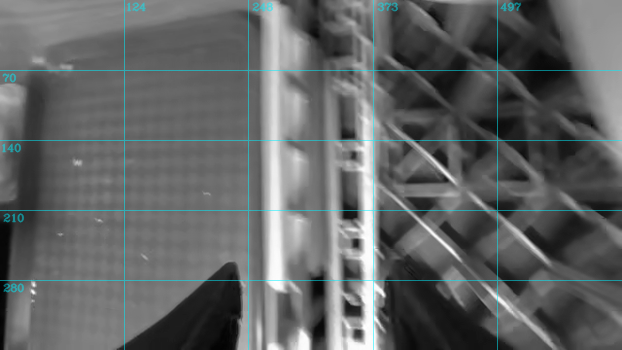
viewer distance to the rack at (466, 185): 8.6 inches
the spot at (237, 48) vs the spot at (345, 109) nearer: the spot at (345, 109)
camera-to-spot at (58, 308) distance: 13.3 inches
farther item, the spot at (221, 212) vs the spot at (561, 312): the spot at (221, 212)
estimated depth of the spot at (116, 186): 12.8 inches
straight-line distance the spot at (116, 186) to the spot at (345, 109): 9.8 inches
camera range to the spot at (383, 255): 9.3 inches
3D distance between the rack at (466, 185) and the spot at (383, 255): 3.1 inches
